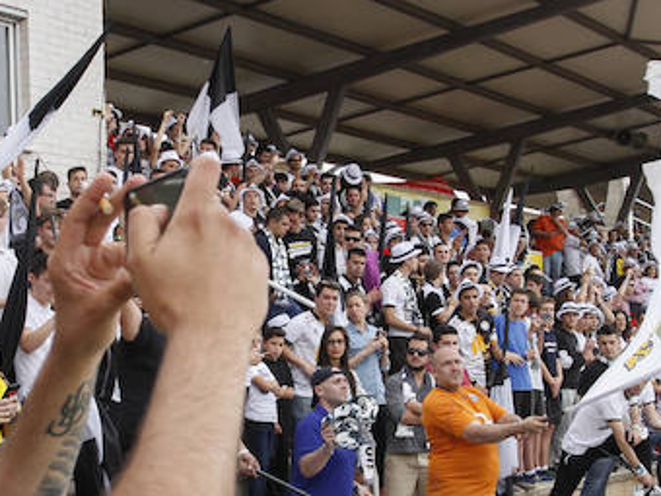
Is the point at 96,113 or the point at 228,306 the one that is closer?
the point at 228,306

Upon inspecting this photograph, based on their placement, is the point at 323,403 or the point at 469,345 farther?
the point at 469,345

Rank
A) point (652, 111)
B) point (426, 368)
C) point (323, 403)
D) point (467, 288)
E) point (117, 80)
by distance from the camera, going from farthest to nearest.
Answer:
1. point (652, 111)
2. point (117, 80)
3. point (467, 288)
4. point (426, 368)
5. point (323, 403)

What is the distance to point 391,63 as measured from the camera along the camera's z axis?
820 inches

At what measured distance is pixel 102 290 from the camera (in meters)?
1.65

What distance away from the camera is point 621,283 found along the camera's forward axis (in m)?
21.8

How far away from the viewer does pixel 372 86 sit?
2301 centimetres

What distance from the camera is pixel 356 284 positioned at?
11.9m

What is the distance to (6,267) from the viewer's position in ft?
26.8

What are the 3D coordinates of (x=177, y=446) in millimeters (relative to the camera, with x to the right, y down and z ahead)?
(-142, 184, 1111)

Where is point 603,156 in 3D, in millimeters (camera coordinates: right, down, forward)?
(6591, -2179, 29845)

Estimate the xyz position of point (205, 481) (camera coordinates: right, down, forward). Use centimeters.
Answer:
(-12, 21, 109)

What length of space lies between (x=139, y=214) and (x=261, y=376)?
7.47 m

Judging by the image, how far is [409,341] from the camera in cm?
1033

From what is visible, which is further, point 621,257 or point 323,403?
point 621,257

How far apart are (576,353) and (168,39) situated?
8.54m

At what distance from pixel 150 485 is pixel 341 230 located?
11404 mm

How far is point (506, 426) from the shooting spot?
7.82 meters

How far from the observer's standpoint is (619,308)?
699 inches

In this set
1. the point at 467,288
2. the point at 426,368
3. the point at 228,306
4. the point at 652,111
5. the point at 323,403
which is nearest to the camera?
the point at 228,306

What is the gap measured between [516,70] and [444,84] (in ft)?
4.43

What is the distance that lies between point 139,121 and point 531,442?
13.0m

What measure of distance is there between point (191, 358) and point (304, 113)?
76.7 feet
